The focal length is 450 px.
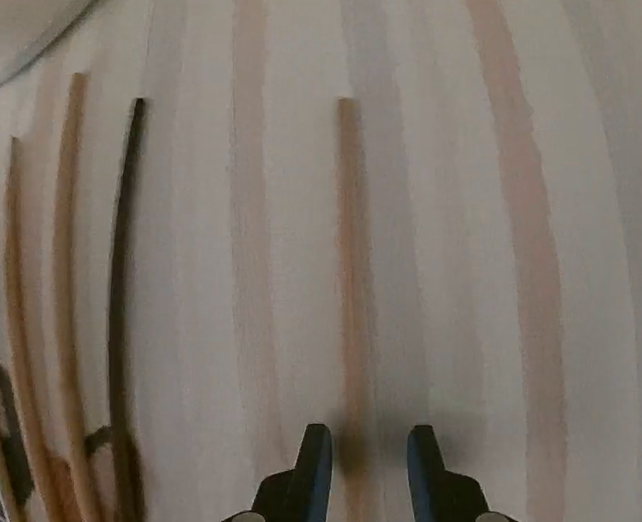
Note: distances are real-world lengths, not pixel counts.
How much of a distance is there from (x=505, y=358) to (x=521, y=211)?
1.58 inches

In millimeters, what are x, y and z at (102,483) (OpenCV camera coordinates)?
(-78, 72, 126)

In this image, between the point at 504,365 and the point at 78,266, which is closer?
the point at 504,365

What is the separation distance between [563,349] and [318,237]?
0.074 meters

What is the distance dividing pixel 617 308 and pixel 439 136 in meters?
0.069

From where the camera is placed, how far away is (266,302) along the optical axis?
123 mm

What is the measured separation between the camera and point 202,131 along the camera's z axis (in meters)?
0.134

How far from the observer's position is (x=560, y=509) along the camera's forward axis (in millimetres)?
99

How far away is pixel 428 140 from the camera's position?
0.119 m

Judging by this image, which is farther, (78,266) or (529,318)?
(78,266)

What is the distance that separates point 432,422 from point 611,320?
58 mm

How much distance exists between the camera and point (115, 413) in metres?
0.128

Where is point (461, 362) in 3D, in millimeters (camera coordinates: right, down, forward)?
(37, 26, 110)

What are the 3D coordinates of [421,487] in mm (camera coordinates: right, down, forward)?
(21, 50, 87)

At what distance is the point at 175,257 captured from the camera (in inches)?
5.14

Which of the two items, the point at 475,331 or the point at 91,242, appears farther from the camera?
the point at 91,242

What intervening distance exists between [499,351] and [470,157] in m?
0.053

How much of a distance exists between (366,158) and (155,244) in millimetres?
68

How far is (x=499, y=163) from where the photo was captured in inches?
4.49

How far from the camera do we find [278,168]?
0.128 meters

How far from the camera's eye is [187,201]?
0.132 meters
